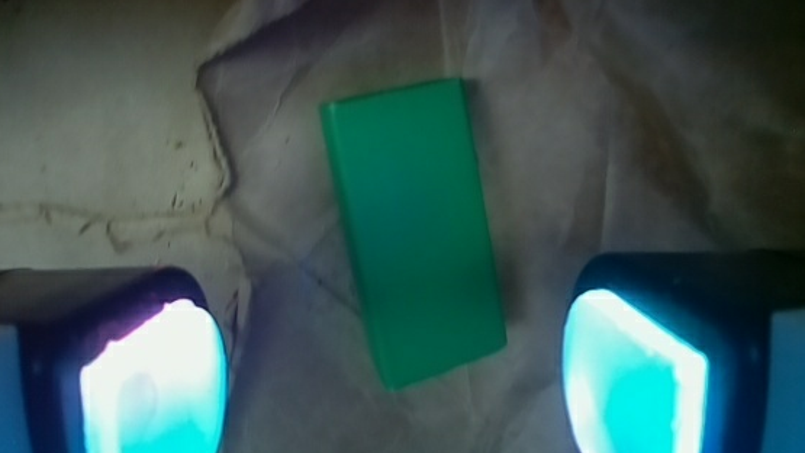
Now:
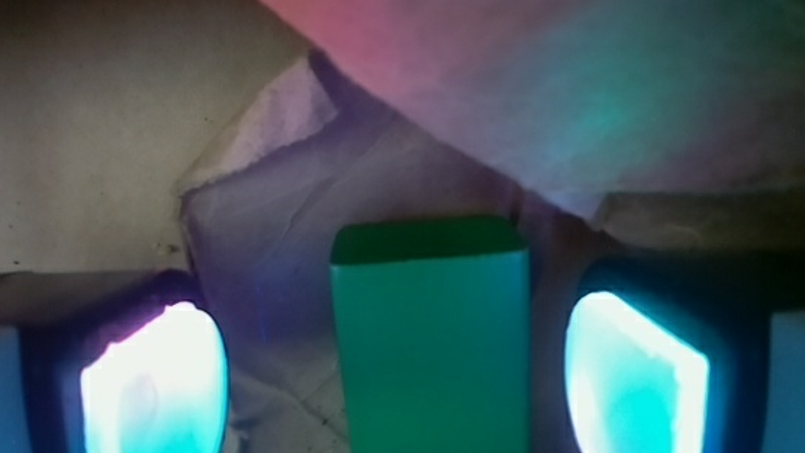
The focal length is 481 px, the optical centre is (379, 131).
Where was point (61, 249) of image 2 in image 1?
[87, 146]
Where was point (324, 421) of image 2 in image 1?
[320, 276]
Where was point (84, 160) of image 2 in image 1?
[104, 72]
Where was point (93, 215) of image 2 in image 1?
[113, 117]
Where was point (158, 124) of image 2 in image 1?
[164, 40]
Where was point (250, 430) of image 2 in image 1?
[258, 289]
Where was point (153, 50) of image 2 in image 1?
out of view
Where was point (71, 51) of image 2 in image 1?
out of view
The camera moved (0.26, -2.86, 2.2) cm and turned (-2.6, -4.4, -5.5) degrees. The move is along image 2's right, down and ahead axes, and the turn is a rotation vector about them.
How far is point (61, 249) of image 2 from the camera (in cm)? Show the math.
In image 1: (87, 146)
Lens distortion: too large to triangulate
Depth by eye ≈ 8.4 cm
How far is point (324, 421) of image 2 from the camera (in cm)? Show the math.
In image 1: (320, 276)
Lens distortion: too large to triangulate
Depth by eye ≈ 9.0 cm
